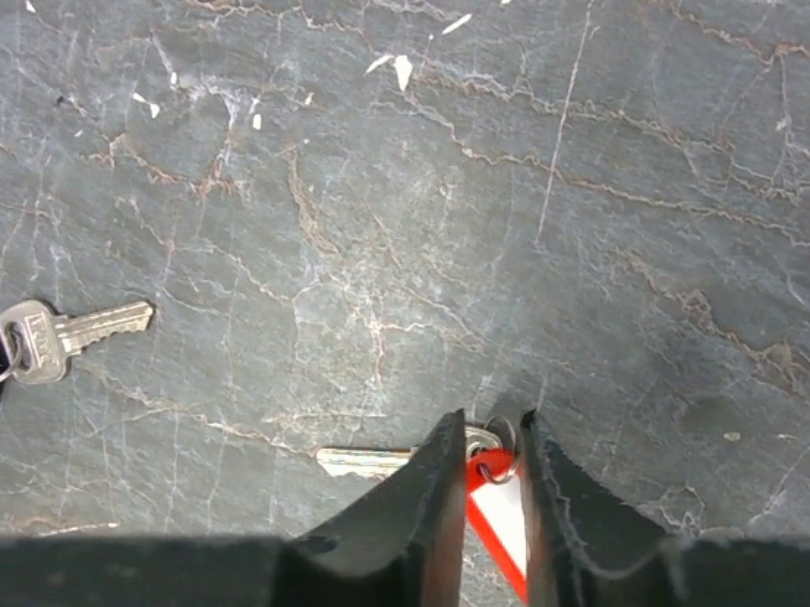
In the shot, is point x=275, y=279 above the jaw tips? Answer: Yes.
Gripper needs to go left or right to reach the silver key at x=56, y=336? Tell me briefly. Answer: The silver key at x=56, y=336 lies to the gripper's left.
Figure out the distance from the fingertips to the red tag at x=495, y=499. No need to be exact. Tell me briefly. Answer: The red tag at x=495, y=499 sits 1 inch from the gripper's fingertips.
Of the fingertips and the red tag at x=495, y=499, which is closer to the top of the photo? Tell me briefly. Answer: The fingertips are closer to the top edge than the red tag at x=495, y=499.
